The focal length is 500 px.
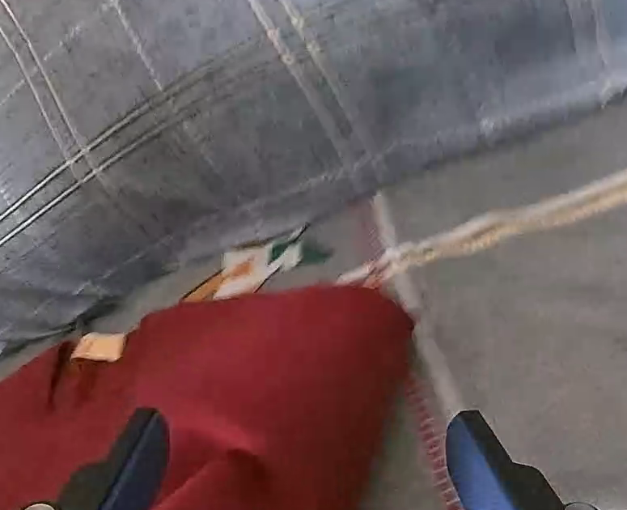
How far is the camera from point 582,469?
128 millimetres

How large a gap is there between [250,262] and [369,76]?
0.438ft

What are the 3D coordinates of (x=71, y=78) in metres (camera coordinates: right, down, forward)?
(-0.153, -0.114, 0.278)

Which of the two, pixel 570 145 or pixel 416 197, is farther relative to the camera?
pixel 416 197

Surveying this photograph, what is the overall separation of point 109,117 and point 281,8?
0.126 m

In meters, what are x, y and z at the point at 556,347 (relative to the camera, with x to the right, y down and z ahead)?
(0.086, 0.032, 0.160)

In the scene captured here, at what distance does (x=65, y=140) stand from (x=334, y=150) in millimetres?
177

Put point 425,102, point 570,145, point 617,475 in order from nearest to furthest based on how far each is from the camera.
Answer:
point 617,475, point 570,145, point 425,102

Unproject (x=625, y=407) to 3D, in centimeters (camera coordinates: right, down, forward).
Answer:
(10.1, 4.7, 13.2)

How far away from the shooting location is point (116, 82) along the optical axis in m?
0.275

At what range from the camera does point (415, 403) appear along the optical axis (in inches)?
6.93

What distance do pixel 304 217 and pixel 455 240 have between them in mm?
112

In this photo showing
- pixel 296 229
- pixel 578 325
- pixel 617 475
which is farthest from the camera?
pixel 296 229

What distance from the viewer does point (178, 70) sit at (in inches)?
10.53

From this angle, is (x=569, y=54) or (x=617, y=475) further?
(x=569, y=54)

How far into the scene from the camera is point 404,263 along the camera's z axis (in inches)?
9.17

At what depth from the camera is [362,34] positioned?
24.4 cm

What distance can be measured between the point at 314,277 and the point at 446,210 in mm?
78

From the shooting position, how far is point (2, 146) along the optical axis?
0.305 metres

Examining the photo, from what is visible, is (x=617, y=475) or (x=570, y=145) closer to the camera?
(x=617, y=475)

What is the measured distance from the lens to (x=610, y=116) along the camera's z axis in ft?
0.746

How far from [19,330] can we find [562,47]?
0.473 m

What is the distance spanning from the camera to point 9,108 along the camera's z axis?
29.2 cm
